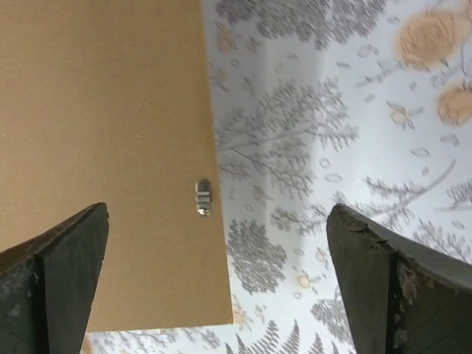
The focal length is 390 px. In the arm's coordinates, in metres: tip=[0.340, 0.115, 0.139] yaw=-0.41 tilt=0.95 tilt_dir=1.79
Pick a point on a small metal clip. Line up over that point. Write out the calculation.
Small metal clip: pixel (201, 189)
Going straight down, the gripper lands at: (346, 167)
Gap right in the picture ~ -0.053 m
Gap up in the picture ~ -0.008 m
Picture right, in the arm's axes = (cos(yaw), sin(yaw)) = (cos(-0.41), sin(-0.41)) = (0.917, -0.399)
Picture up, in the arm's axes = (-sin(yaw), cos(yaw)) = (0.399, 0.917)
Move = gap right * picture right + gap up * picture up = -0.053 * (0.917, -0.399) + (-0.008) * (0.399, 0.917) = (-0.052, 0.014) m
Goal = tip + move = (0.340, 0.115) + (-0.052, 0.014) = (0.288, 0.129) m
Distance to move = sqrt((-0.052)**2 + 0.014**2) = 0.054 m
Already lined up (within 0.02 m)? 0.054 >= 0.02, so no
